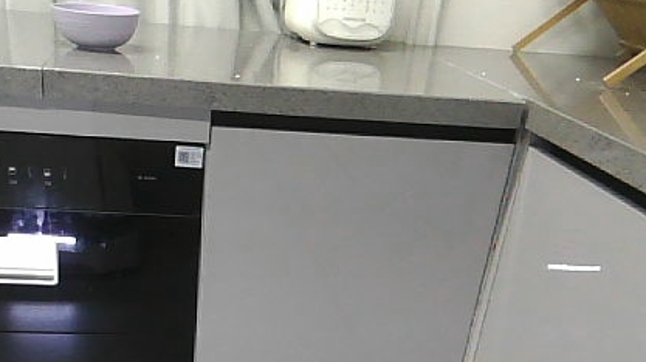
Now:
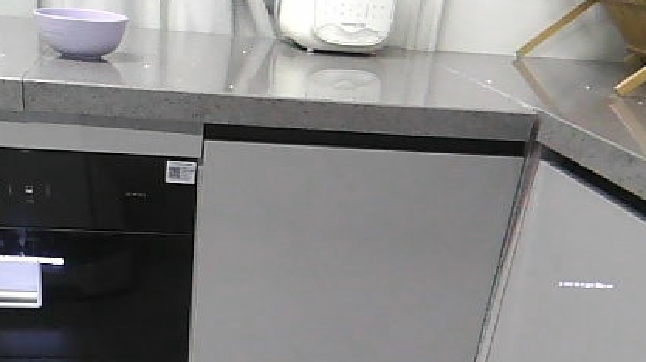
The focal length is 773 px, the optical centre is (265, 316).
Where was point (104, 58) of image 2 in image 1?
[117, 49]
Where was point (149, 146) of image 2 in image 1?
[159, 131]
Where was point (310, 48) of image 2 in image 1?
[313, 42]
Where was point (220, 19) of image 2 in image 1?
[228, 14]
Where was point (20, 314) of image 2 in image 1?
[37, 291]
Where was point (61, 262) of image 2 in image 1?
[74, 241]
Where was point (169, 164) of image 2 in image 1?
[178, 149]
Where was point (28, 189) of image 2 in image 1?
[46, 172]
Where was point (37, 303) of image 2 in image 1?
[54, 281]
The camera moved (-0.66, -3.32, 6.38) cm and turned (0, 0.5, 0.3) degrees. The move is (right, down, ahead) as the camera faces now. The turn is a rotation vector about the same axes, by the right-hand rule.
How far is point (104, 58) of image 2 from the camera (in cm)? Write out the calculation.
Match in image 1: (117, 49)
Lens distortion: small
With the camera's turn undone = (117, 49) rotated by (0, -0.5, -0.3) degrees = (109, 49)
Disparity in y = 49 - 58 = -9 px, too small to triangulate
Estimated depth ~ 116.2 cm
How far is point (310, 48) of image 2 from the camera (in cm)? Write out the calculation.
Match in image 1: (313, 42)
Lens distortion: small
With the camera's turn undone = (313, 42) rotated by (0, -0.5, -0.3) degrees = (305, 42)
Disparity in y = 42 - 48 = -6 px, too small to triangulate
Estimated depth ~ 144.3 cm
